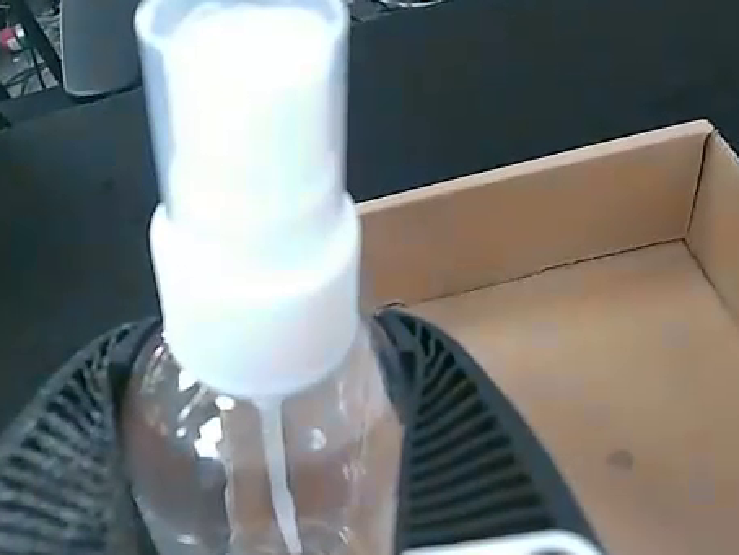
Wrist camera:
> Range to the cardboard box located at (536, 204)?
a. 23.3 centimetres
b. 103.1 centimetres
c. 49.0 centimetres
a
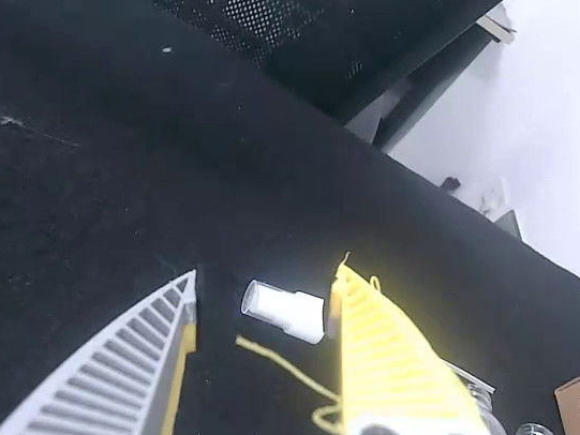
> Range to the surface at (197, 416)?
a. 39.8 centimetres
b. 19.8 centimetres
b
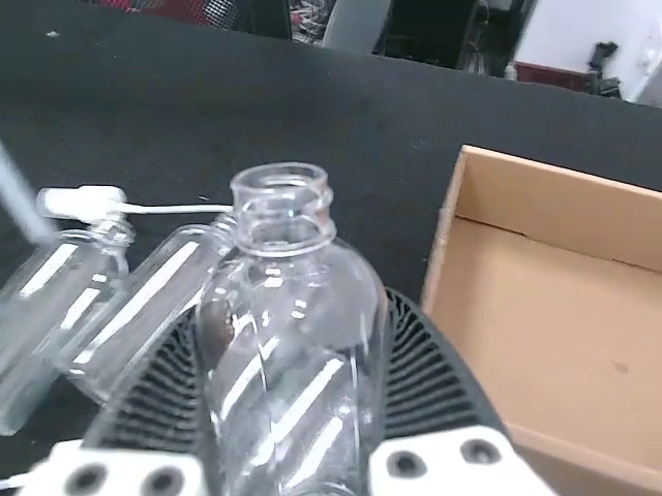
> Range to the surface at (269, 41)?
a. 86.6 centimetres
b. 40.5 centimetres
b
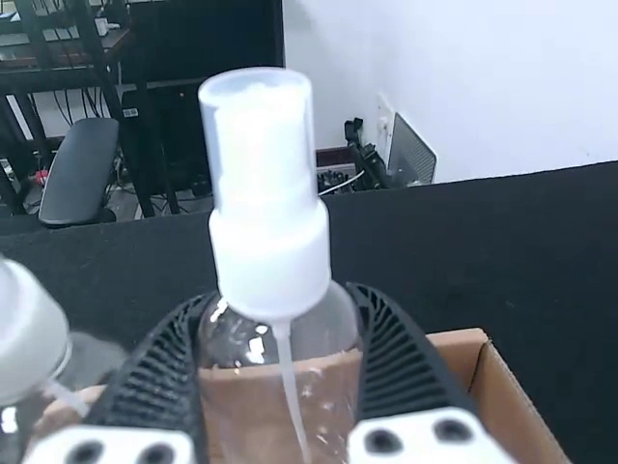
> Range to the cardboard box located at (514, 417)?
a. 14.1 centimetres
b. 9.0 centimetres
a
